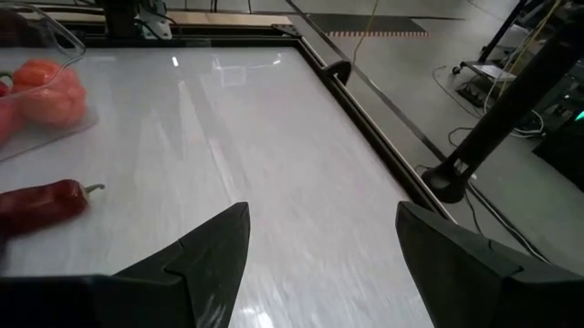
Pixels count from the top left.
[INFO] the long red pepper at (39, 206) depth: 29.5 cm.
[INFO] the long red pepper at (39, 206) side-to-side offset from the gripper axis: Left 26.9 cm.
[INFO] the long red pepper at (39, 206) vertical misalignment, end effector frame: Down 8.6 cm.
